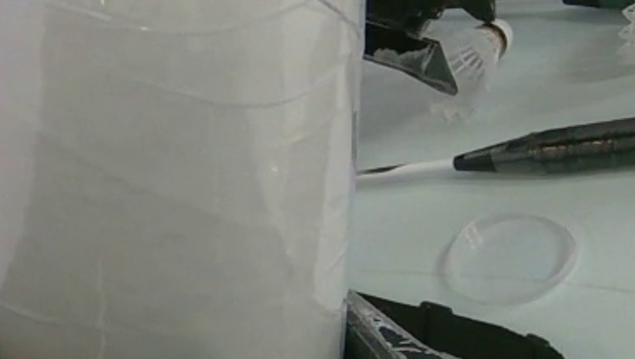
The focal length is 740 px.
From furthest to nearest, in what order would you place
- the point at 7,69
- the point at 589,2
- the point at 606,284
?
the point at 589,2 > the point at 606,284 > the point at 7,69

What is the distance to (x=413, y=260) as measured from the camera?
1.459 ft

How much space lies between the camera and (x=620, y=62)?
1.631ft

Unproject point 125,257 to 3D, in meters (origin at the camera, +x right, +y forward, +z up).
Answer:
(-0.023, 0.087, -0.009)

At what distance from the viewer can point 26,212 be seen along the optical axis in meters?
0.085

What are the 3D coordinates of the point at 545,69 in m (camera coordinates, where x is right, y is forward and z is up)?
(0.148, 0.526, 0.072)

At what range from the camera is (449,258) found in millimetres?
434

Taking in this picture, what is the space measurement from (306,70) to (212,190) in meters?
0.018

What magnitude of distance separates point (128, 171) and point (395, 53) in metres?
0.402

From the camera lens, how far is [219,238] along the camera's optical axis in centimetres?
8.9

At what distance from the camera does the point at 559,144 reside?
442mm

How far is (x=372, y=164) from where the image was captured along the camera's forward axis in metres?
0.530

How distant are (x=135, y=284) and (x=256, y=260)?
0.62 inches

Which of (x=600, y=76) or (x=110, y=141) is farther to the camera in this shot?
(x=600, y=76)

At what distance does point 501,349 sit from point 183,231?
0.947 feet

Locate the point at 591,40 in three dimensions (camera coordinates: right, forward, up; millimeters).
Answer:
(176, 527, 91)

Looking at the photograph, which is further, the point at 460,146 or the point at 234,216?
the point at 460,146

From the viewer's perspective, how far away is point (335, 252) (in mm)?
107

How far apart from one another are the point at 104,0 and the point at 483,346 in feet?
1.030

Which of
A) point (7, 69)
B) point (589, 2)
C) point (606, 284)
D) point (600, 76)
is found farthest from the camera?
point (589, 2)

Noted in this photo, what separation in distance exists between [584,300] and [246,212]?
32.4cm

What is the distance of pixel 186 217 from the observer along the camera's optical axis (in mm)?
86

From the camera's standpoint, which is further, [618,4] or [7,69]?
[618,4]
